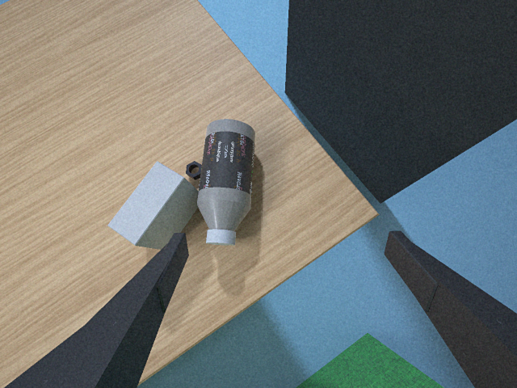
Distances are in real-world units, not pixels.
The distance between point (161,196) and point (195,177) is 0.076 metres.
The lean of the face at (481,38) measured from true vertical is 0°.
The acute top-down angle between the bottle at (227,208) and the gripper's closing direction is 87°.
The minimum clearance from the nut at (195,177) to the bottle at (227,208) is 0.012 metres.
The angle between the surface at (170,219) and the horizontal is 90°.
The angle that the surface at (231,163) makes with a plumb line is 71°.
